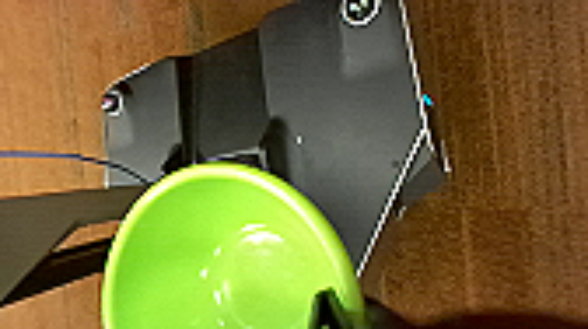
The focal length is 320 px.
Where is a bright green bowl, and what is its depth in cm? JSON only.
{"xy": [229, 250], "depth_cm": 17.9}
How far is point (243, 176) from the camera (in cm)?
15.0
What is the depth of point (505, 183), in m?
0.64
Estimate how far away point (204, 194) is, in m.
0.15
